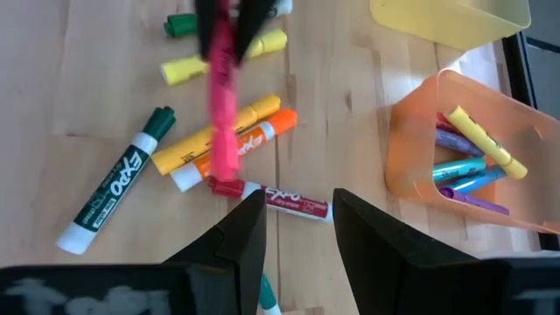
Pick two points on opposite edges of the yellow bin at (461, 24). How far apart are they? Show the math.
Physical span ≈ 16.8 cm
Opposite edges: (382, 24), (529, 24)
Span in the image = 529 - 382 = 147 px
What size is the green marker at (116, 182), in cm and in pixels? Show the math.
Physical span ≈ 11.9 cm
Opposite edges: (67, 250), (171, 108)
Span in the image = √((171 - 67)² + (250 - 108)²) = 176 px
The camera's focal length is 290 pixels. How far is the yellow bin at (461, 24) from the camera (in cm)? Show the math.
Depth = focal length · physical span / span in the image = 290 · 16.8 / 147 = 33.1 cm
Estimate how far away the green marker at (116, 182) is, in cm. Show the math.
Depth = focal length · physical span / span in the image = 290 · 11.9 / 176 = 19.6 cm
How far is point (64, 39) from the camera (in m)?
0.221
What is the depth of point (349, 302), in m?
0.260
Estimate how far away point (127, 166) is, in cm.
20.3
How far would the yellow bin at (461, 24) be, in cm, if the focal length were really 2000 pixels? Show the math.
Depth = focal length · physical span / span in the image = 2000 · 16.8 / 147 = 228.6 cm
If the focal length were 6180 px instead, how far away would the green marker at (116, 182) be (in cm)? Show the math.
Depth = focal length · physical span / span in the image = 6180 · 11.9 / 176 = 417.9 cm
